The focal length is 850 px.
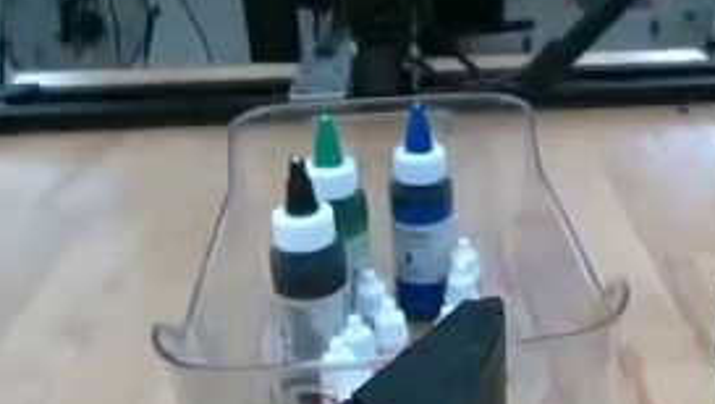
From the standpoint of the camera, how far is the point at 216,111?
783mm

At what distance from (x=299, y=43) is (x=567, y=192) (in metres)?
0.599

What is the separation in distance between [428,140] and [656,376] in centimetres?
16.5

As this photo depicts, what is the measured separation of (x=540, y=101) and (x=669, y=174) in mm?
172

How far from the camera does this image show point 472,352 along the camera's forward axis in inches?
3.35

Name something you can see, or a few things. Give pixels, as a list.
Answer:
- tub (574, 303)

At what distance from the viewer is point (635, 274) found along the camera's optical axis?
1.628ft

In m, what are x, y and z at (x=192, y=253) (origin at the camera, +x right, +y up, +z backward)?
(-0.101, -0.032, -0.576)

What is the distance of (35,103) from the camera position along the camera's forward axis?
81.6cm

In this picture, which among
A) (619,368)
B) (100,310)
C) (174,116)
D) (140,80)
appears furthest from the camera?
(140,80)

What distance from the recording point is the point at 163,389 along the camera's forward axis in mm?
451

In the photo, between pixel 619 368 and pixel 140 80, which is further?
pixel 140 80

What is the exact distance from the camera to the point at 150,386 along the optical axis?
0.455 meters

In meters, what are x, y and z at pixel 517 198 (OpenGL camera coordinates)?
(0.097, 0.002, -0.503)

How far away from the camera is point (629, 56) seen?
0.818 meters

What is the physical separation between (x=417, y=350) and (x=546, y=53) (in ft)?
2.262

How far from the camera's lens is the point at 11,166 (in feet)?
2.383
